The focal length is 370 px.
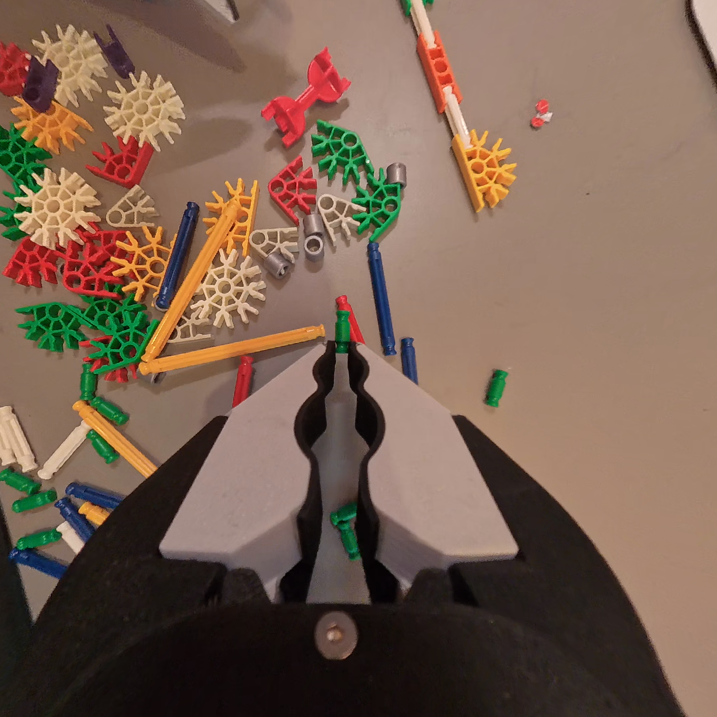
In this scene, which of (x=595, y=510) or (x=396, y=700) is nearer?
(x=396, y=700)

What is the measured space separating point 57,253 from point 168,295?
0.206ft

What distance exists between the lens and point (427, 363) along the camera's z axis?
18.2 cm

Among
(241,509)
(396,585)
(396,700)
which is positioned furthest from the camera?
(396,585)

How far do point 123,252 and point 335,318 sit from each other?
0.355 ft

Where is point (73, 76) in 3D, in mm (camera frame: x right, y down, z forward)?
(-141, -137, 183)

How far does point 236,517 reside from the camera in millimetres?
66

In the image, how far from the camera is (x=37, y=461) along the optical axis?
16.8 cm

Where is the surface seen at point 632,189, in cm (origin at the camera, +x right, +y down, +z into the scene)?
(13.5, -8.2, 19.5)

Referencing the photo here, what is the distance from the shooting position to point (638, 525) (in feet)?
0.582

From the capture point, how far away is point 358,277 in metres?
0.186

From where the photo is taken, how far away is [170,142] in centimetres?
18.8

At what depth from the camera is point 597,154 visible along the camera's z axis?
0.197m

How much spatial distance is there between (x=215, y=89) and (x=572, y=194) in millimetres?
187

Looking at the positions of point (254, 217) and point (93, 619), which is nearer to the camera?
point (93, 619)

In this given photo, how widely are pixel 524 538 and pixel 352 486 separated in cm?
11.8

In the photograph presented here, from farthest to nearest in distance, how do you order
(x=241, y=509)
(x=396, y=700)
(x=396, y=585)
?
(x=396, y=585)
(x=241, y=509)
(x=396, y=700)

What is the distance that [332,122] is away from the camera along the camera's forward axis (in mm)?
194

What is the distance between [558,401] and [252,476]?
0.160m

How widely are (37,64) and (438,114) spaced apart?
0.642 ft

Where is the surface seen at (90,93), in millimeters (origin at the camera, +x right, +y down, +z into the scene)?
(-137, -133, 189)

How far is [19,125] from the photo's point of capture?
0.180m

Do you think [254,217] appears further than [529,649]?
Yes
